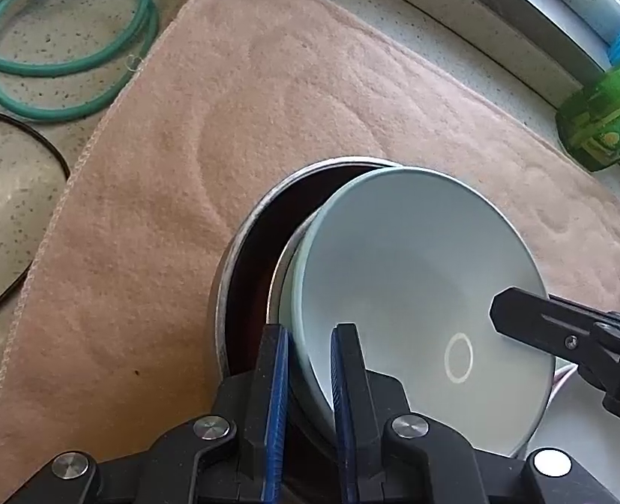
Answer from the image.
I'm trying to figure out if the surface at (176,415) or the surface at (614,57) is closer to the camera. Which?
the surface at (176,415)
Using depth, how far is the surface at (435,284) from the surface at (465,281)?
roughly 1.2 cm
How far into the scene is the surface at (435,284), counting from the camera?
roughly 17.9 cm
how far is the surface at (176,415) from the surface at (370,67) in real life
roughly 25.9 cm
Where along the depth axis is the surface at (465,281), counting from the camera?
roughly 17.9 cm
Can you estimate how far the surface at (117,233) is from the surface at (103,328)?
roughly 4.3 cm
